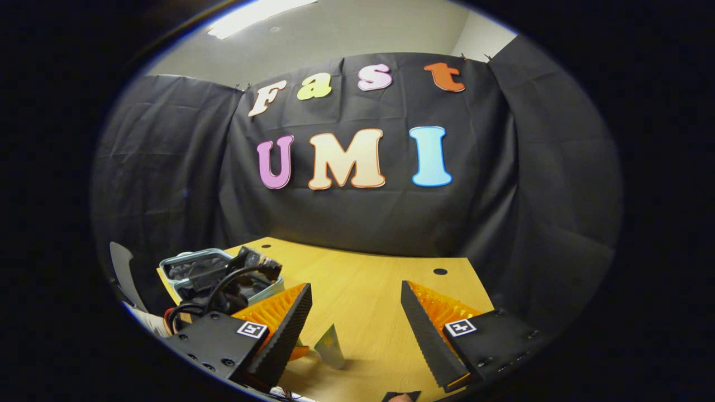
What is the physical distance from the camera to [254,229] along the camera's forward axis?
0.95 metres

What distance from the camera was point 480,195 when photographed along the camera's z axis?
648mm

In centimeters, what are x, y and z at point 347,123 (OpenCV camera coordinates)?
(-4.7, -44.6, 77.5)

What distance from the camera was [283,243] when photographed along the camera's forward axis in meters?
0.85

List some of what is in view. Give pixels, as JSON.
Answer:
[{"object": "suitcase", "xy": [212, 271]}, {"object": "small tube", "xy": [331, 346]}]

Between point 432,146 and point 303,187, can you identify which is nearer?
point 432,146

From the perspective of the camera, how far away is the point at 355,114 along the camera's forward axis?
2.516 feet

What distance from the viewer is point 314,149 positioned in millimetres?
813

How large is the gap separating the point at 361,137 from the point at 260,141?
63.3 cm

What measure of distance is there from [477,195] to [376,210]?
18.04 inches

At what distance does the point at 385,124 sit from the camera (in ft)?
2.39

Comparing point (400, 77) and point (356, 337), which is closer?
point (356, 337)

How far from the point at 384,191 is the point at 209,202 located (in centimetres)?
108.3

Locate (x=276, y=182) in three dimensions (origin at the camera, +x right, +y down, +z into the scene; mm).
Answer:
(-430, -137, 872)

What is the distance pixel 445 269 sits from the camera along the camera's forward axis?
0.59m

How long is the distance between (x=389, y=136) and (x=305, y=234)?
2.179 ft

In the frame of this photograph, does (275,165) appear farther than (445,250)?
Yes

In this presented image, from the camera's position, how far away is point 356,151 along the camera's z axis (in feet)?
2.50
